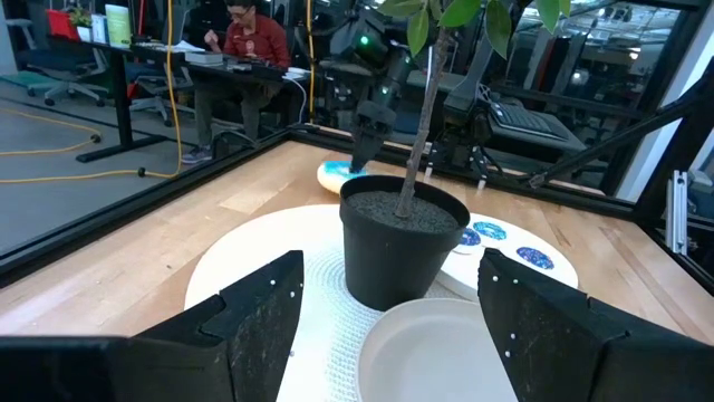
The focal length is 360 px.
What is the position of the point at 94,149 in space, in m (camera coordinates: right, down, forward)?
(-1.909, -0.403, 2.565)

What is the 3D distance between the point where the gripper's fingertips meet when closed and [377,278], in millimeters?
217

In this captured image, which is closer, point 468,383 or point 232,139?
point 468,383

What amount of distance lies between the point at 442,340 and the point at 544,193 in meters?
0.516

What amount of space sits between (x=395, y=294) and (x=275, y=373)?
0.258 metres

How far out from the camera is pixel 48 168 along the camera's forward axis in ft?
7.277

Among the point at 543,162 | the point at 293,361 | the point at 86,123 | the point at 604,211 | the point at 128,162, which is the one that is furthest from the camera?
the point at 86,123

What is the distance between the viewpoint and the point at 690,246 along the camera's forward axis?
26.24 inches

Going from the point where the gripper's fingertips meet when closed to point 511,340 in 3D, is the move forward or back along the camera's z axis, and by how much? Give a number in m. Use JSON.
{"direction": "back", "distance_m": 0.021}

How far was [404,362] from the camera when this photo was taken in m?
0.288

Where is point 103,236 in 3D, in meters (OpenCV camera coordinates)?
(-0.271, 0.033, 0.378)

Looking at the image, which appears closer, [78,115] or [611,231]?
[611,231]

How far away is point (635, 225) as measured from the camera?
0.682 meters

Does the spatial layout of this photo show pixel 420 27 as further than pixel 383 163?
No

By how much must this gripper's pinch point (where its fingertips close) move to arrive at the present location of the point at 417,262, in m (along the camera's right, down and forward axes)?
(0.039, 0.030, 0.197)

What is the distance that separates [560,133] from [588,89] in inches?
113.70

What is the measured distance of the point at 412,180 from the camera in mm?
338

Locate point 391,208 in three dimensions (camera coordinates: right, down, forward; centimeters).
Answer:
(3.0, 0.3, 35.3)

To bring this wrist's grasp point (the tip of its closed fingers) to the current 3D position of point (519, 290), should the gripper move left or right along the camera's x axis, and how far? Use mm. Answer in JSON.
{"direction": "right", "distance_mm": 28}

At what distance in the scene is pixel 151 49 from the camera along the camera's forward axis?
6.897 ft

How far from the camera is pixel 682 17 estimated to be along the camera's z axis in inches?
115.92

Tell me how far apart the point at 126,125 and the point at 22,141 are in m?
0.697

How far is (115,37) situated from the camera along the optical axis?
6.894 feet

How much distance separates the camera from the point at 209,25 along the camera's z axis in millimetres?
2674

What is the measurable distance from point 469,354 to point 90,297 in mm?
323

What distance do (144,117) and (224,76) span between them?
1.814 metres

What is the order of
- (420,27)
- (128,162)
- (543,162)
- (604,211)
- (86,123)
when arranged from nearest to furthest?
(420,27) < (604,211) < (543,162) < (128,162) < (86,123)
